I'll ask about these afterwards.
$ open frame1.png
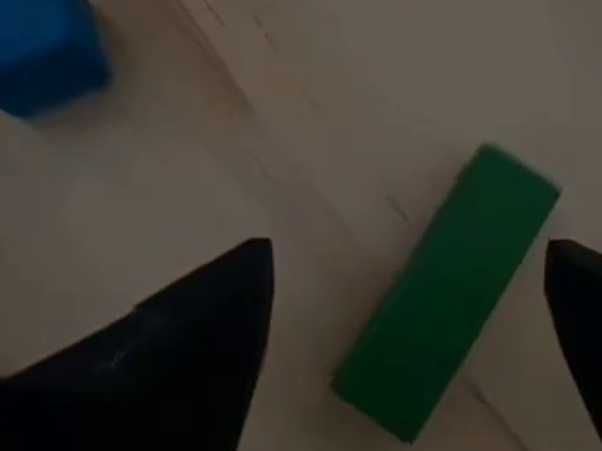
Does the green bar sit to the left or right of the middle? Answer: right
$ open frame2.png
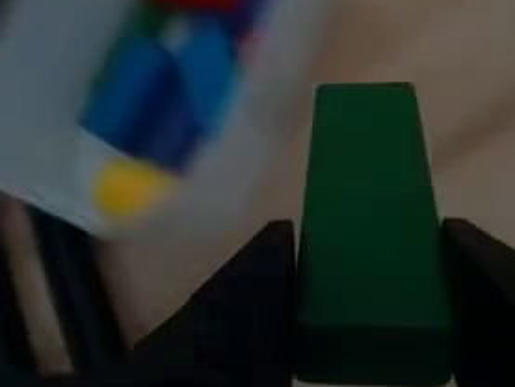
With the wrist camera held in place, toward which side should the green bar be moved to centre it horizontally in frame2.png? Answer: left
